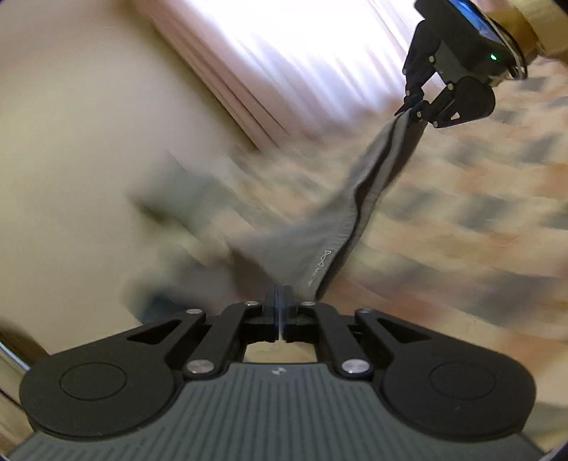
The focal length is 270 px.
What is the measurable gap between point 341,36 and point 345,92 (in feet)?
1.42

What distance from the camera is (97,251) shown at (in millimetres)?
1098

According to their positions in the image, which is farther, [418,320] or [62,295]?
[62,295]

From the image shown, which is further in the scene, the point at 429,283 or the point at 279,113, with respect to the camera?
the point at 279,113

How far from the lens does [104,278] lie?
1085 millimetres

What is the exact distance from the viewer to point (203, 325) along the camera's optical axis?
8.9 centimetres

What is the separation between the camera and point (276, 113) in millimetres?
2015

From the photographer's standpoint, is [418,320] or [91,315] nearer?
[418,320]

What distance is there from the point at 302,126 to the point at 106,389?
2.17 meters

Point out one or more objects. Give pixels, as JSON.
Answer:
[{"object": "grey garment", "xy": [355, 199]}]

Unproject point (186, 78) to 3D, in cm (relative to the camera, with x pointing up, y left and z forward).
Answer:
(121.0, 74.9, 182.7)

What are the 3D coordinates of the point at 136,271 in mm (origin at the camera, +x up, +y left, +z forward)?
(-229, 732, 1218)

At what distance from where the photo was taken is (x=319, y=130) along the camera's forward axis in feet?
6.59

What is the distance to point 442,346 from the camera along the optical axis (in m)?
0.06

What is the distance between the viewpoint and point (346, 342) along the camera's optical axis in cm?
7.3

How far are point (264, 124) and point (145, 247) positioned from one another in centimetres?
139.8

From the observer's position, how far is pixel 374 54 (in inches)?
56.53

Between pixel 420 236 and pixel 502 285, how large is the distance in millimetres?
285
